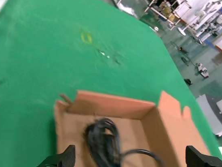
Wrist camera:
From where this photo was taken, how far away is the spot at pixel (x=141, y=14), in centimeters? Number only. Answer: 382.1
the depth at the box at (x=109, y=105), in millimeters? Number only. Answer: 287
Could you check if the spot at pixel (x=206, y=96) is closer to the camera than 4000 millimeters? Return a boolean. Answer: true
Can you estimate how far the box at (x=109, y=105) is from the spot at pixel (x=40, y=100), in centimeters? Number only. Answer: 11.5
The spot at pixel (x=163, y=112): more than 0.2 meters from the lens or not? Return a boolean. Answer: true
